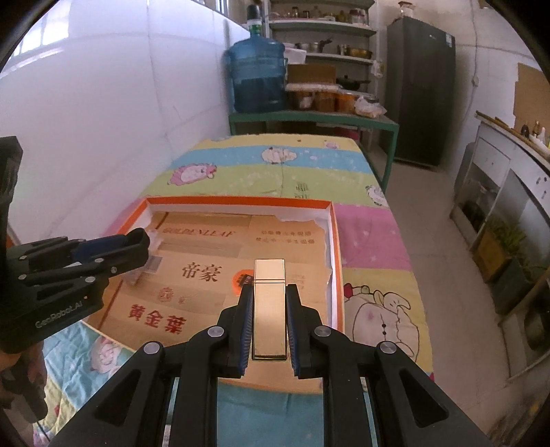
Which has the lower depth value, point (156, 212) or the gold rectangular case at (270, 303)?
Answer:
The gold rectangular case at (270, 303)
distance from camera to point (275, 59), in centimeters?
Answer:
Around 71.6 cm
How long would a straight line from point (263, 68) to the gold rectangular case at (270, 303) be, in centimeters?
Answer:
Around 102.1 cm
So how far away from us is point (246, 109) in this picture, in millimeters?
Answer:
Around 887 mm
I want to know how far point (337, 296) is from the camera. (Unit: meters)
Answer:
Around 0.184 m
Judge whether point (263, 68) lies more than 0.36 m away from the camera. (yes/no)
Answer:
Yes
